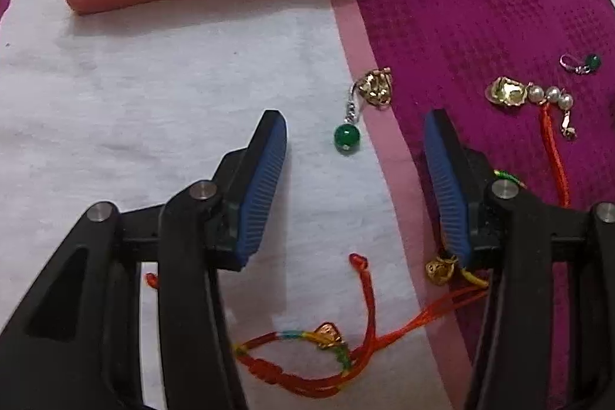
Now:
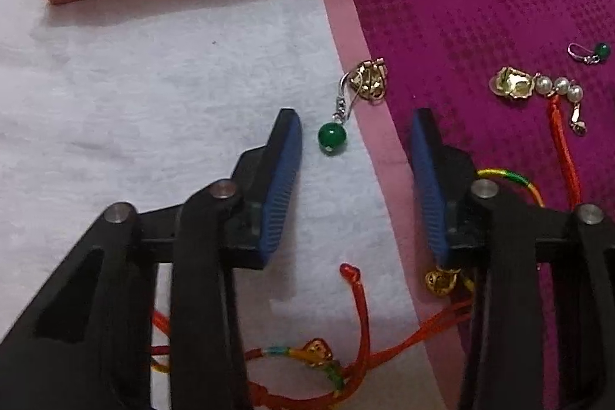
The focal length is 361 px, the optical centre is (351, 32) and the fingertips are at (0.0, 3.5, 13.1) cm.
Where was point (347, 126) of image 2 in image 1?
[358, 128]
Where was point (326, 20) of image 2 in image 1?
[337, 32]
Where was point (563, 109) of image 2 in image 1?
[554, 116]
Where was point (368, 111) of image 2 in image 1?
[376, 116]
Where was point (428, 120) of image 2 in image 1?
[445, 122]
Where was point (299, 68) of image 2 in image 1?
[312, 76]
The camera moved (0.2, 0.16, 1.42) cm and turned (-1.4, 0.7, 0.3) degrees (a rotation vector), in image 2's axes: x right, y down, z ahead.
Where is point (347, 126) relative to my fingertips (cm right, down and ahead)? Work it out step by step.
Match in image 1: (358, 128)
Lens distortion: small
Without the rotation = (358, 128) rotated by (1.4, -0.7, -0.3) degrees = (354, 119)
Parallax in x = 354 - 347 = 7 px, too small to triangulate
Depth: about 12.2 cm
Right of the camera = (x - centre x) * depth / focal length = (347 - 351) * 12.2 / 361 = -0.1 cm
Down from the camera = (y - centre y) * depth / focal length = (126 - 32) * 12.2 / 361 = 3.2 cm
Offset = (right, down, depth) - fingertips = (-0.1, 3.2, 12.2) - (0.0, 3.5, 13.1) = (-0.1, -0.3, -0.9) cm
If I closed now, would that point be between the fingertips? yes
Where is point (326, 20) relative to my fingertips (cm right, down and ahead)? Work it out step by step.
Match in image 1: (337, 32)
Lens distortion: small
Without the rotation = (337, 32) rotated by (1.4, -0.7, -0.3) degrees = (333, 23)
Parallax in x = 333 - 326 = 7 px, too small to triangulate
Depth: about 14.6 cm
Right of the camera = (x - centre x) * depth / focal length = (326 - 351) * 14.6 / 361 = -1.0 cm
Down from the camera = (y - centre y) * depth / focal length = (20 - 32) * 14.6 / 361 = -0.5 cm
Offset = (right, down, depth) - fingertips = (-1.0, -0.5, 14.6) - (0.0, 3.5, 13.1) = (-1.0, -4.0, 1.5) cm
If I closed now, would that point be between the fingertips? no
